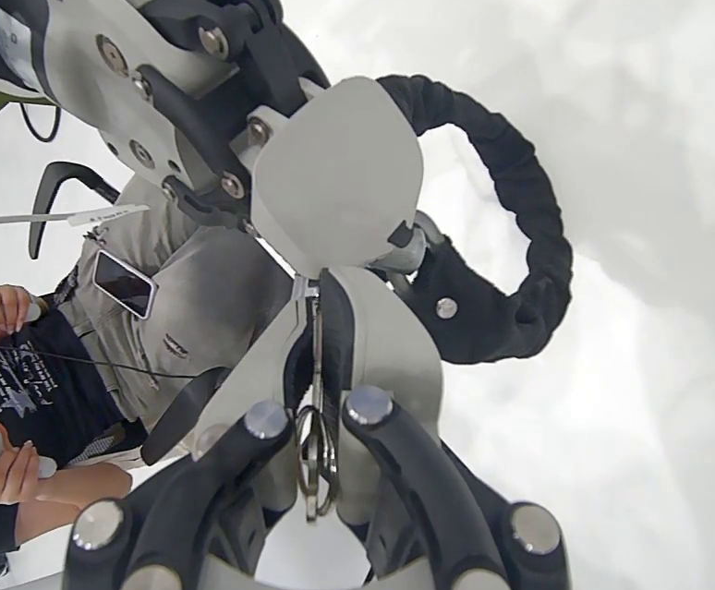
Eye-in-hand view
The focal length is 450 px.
**Question:** Tell me how far into the scene the key near (x=314, y=342) sits, measured from the camera. Answer in centimeters.
**Answer:** ~11.2 centimeters

**Question:** Which one's nearer, point (x=236, y=211) or point (x=676, y=526)?
**Answer:** point (x=236, y=211)

**Question:** what is distance between point (x=676, y=526) and the key near (x=314, y=342)
Answer in centimeters.
**Answer:** ~34.8 centimeters

**Question:** Report the point-to-point distance between point (x=215, y=307) and point (x=398, y=54). Answer in centimeters.
**Answer:** ~47.8 centimeters

**Question:** What's the z-distance of point (x=398, y=54) from the camera? Answer in centimeters.
**Answer:** ~36.8 centimeters

